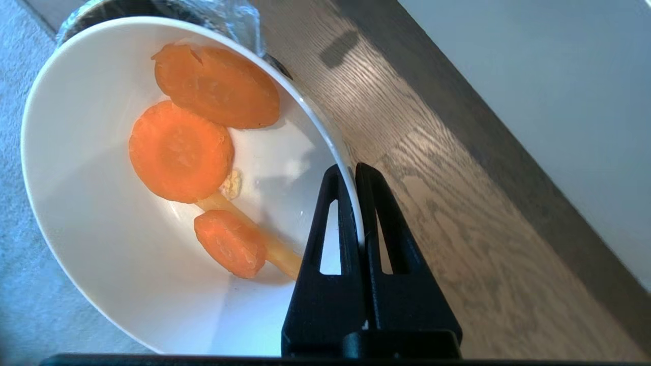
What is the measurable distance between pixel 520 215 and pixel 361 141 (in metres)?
0.339

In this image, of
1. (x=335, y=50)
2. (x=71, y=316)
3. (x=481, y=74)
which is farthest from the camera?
(x=71, y=316)

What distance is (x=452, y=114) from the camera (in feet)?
2.021

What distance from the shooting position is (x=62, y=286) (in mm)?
706

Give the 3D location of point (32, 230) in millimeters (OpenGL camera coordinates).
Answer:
(-627, -96, -691)

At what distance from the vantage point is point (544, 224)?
62.9 cm

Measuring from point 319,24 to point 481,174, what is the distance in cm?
41.7

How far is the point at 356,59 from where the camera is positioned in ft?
1.996

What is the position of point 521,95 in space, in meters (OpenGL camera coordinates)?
(0.238, 0.110, -0.399)

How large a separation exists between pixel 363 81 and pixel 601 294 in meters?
0.629

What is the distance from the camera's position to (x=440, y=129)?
24.41 inches

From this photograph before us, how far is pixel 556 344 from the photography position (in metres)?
0.667

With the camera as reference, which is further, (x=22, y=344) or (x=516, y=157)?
(x=22, y=344)

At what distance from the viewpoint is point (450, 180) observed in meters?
0.632

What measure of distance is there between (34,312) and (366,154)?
0.803m

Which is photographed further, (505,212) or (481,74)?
(505,212)

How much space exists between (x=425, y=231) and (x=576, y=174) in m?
0.280

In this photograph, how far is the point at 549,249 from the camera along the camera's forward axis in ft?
2.087

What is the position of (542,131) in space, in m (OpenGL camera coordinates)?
(0.279, 0.070, -0.421)

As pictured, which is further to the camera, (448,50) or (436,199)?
(436,199)

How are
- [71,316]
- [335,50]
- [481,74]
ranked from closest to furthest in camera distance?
[481,74] < [335,50] < [71,316]

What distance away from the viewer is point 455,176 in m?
0.631

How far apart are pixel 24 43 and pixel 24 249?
427mm
